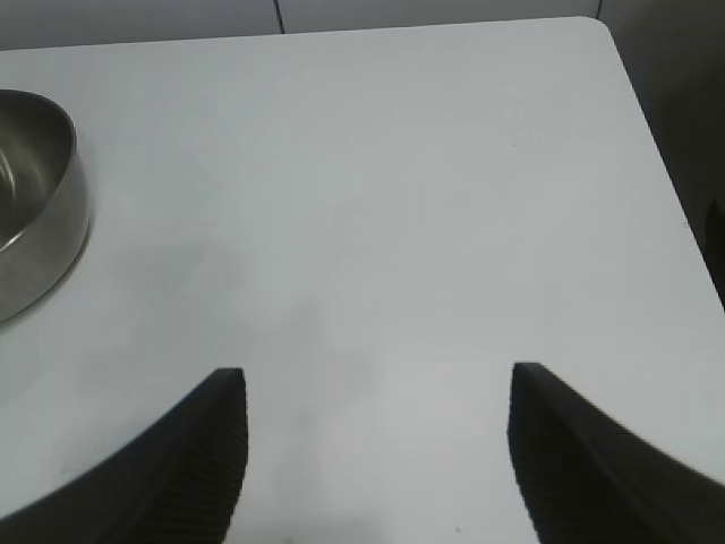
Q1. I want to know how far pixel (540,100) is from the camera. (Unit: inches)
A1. 21.9 inches.

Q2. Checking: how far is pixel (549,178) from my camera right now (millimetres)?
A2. 491 millimetres.

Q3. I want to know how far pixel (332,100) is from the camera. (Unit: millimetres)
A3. 572 millimetres.

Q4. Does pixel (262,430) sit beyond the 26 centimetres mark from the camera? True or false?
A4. True.

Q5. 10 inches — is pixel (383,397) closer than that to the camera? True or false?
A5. False.

